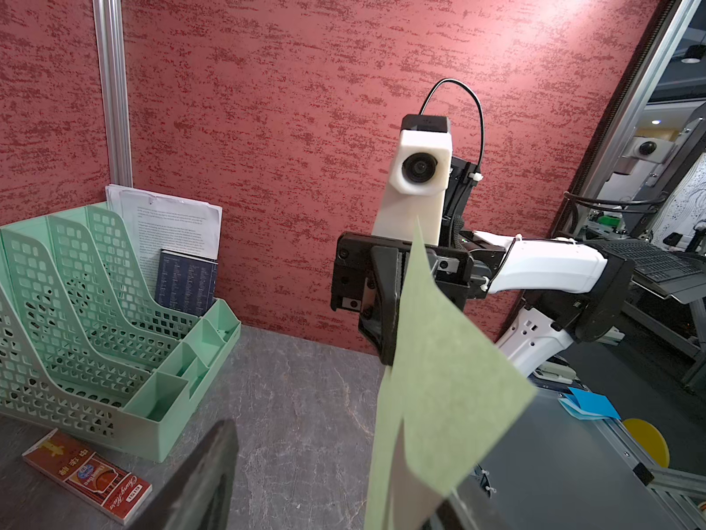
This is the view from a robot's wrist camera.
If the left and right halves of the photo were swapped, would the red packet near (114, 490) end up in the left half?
no
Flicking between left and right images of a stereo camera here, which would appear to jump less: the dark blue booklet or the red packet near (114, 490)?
the dark blue booklet
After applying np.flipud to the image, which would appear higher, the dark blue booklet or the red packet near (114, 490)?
the red packet
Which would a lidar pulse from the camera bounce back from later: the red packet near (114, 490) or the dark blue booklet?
the dark blue booklet
